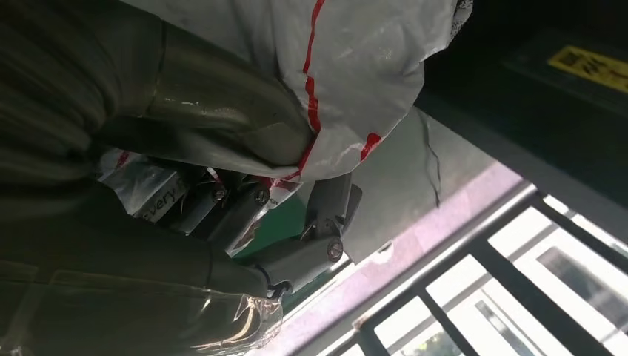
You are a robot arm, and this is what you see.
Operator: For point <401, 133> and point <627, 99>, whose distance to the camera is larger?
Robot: point <401, 133>
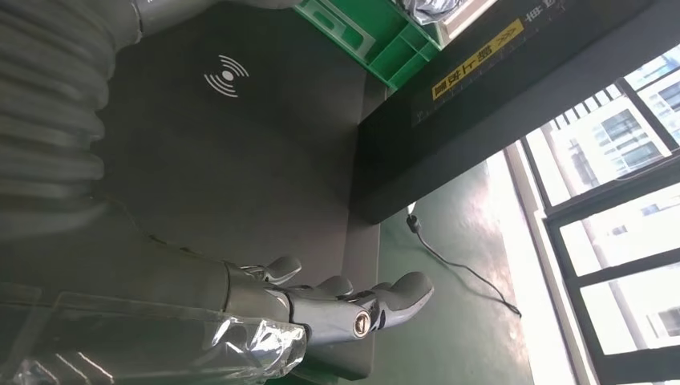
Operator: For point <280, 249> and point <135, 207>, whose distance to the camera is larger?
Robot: point <280, 249>
